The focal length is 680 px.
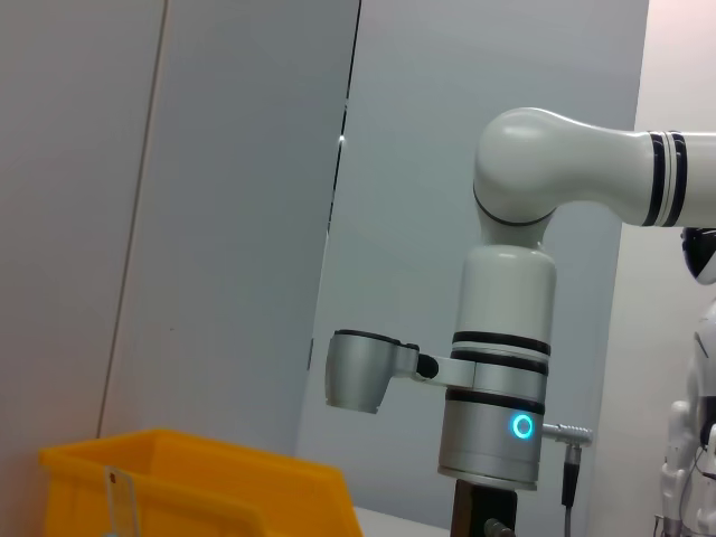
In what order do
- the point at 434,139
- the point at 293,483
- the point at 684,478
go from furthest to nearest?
the point at 684,478 → the point at 434,139 → the point at 293,483

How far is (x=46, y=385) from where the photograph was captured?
20.71 inches

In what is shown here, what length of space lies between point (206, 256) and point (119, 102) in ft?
0.633

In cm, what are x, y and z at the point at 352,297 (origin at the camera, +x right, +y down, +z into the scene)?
(0.4, 3.7, 96.9)

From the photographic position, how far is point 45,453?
1.622 feet

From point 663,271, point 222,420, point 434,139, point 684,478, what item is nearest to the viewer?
point 222,420

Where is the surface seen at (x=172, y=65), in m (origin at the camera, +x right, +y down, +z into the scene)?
(-0.160, -0.186, 0.619)

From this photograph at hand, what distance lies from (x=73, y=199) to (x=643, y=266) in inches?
91.85

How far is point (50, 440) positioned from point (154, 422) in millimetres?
131

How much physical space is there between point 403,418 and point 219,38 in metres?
0.550

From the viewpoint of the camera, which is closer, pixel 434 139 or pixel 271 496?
pixel 271 496

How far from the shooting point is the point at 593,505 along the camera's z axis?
2446mm

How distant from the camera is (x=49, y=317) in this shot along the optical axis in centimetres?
52.0

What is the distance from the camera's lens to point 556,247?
0.922 metres

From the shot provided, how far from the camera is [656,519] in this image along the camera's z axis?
232.5cm

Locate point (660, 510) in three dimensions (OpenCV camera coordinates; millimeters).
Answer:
(1049, 812, 2326)

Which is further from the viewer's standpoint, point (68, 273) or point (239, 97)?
point (239, 97)

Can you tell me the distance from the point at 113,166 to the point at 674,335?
231.2 centimetres

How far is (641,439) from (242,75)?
7.165ft

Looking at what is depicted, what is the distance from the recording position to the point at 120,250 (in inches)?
22.99

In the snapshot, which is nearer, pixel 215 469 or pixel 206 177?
pixel 215 469

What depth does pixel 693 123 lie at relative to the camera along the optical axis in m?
2.384

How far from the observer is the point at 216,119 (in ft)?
2.272
